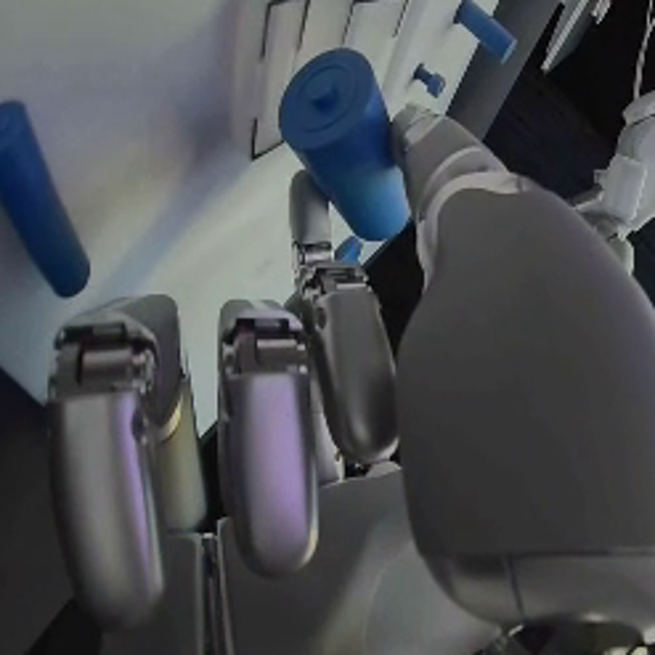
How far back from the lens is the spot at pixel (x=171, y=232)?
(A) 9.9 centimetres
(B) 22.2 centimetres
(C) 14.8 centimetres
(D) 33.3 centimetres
(C)
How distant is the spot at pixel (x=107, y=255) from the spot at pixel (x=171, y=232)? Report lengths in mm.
30 millimetres
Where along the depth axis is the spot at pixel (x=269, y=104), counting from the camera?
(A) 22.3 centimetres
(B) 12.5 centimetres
(B)
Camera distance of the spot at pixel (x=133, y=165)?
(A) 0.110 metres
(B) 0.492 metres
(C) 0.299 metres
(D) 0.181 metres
(A)
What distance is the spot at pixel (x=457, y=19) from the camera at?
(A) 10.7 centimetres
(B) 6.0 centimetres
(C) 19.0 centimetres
(C)
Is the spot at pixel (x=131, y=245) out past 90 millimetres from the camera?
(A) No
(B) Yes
(B)
